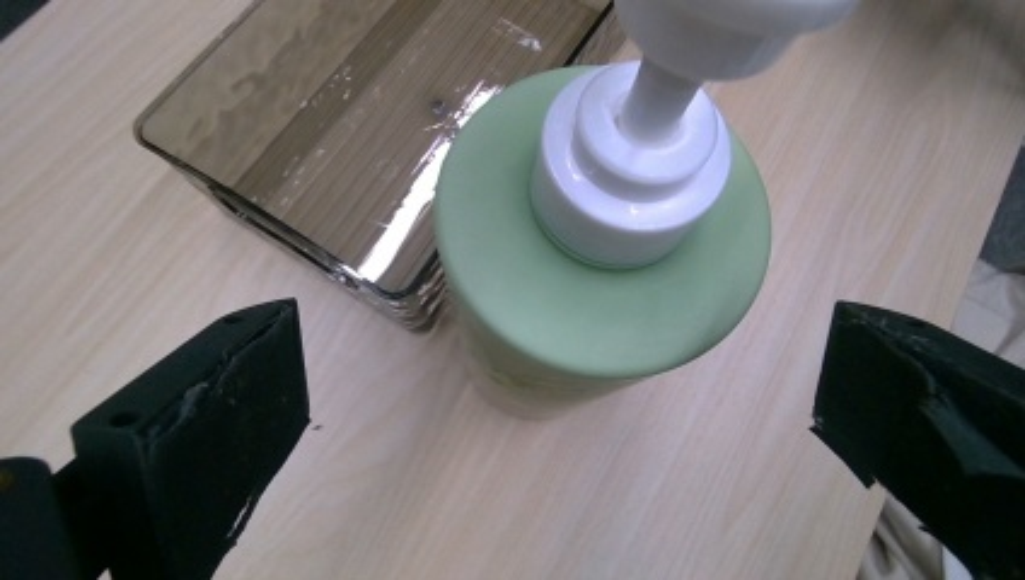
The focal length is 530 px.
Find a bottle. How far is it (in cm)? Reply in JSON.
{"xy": [603, 228], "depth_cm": 9.5}
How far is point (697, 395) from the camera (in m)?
0.292
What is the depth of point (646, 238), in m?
0.096
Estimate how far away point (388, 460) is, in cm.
27.8
